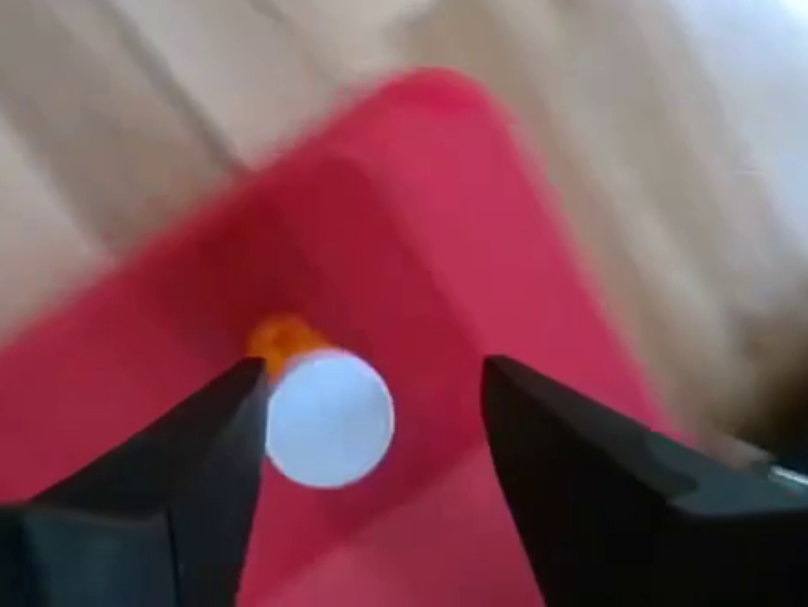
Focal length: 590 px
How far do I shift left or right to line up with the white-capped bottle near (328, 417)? 1.0cm to the left.
